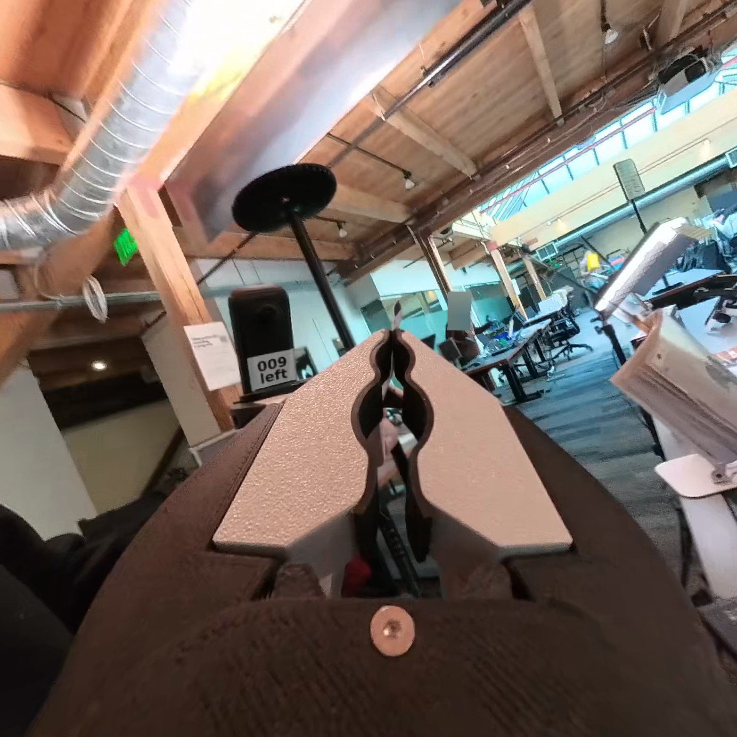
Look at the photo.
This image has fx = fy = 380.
For this image, determine the depth of point (666, 338). Answer in centimeters. Tell me briefly.
58.0 cm, roughly.
For this image, determine the depth of point (241, 537). Answer in centimeters. Tell me briefly.
6.7 cm, roughly.
For this image, determine the depth of point (537, 472). Answer in centimeters. Tell me briefly.
7.5 cm, roughly.
For this image, determine the depth of point (419, 11). Answer in centimeters. Tell me briefly.
152.1 cm, roughly.
